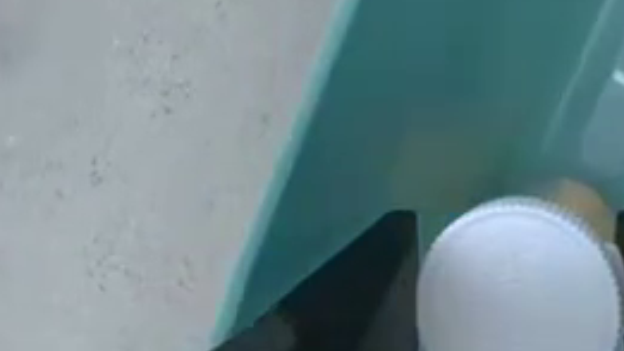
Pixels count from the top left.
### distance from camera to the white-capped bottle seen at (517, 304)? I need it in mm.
Roughly 95 millimeters

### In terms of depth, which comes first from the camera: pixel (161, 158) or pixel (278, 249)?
Pixel (278, 249)

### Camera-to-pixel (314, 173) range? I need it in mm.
Roughly 101 millimeters

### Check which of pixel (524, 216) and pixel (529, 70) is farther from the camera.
Pixel (529, 70)

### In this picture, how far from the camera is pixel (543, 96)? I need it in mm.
Roughly 152 millimeters

